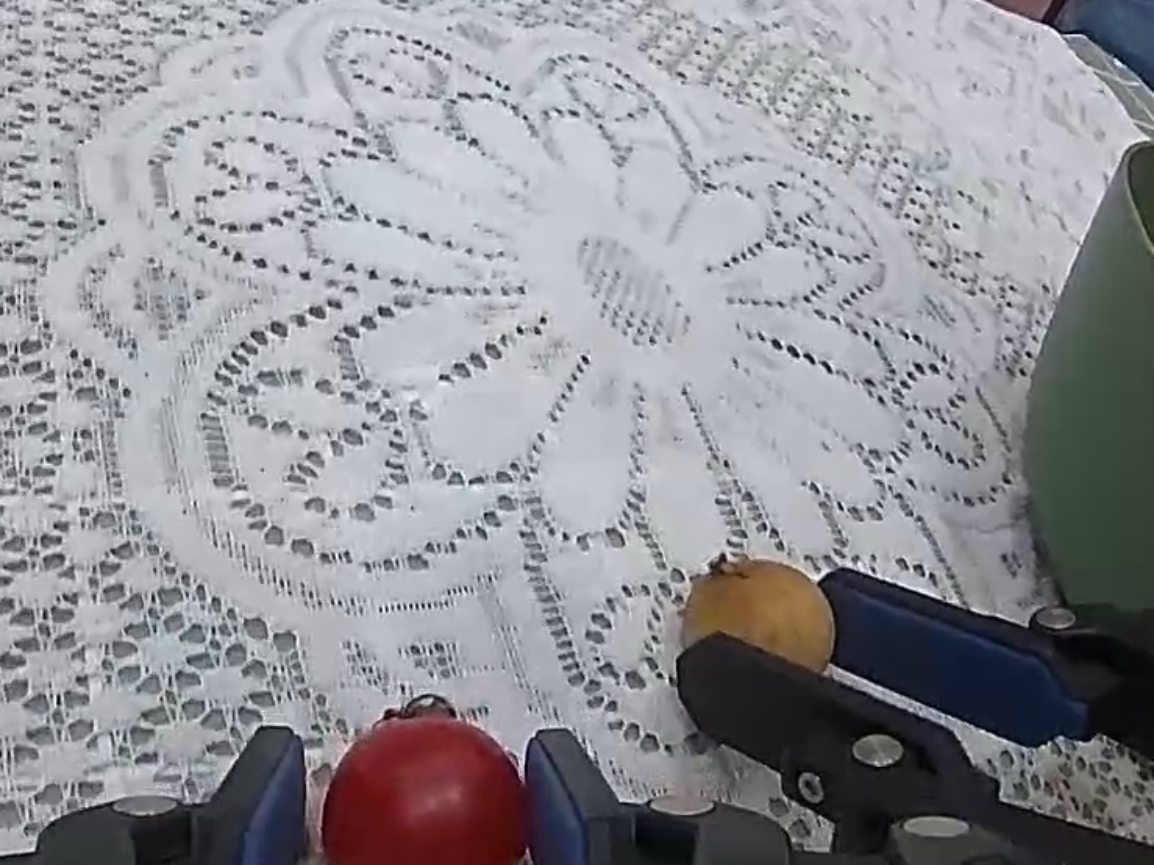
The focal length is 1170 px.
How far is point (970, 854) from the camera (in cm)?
9.0
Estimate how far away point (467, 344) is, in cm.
24.2
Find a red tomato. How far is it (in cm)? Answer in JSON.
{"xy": [427, 828], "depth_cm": 13.9}
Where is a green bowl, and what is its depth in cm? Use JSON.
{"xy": [1153, 442], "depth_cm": 20.5}
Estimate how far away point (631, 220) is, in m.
0.293
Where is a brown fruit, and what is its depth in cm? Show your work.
Pixel: (758, 614)
Endpoints: (687, 594), (833, 625)
Apparent span = √((833 − 687)² + (625 − 594)²) = 149 px
Real span ≈ 2.6 cm
Depth = focal length × real span / apparent span = 1170 × 2.6 / 149 = 20.4 cm
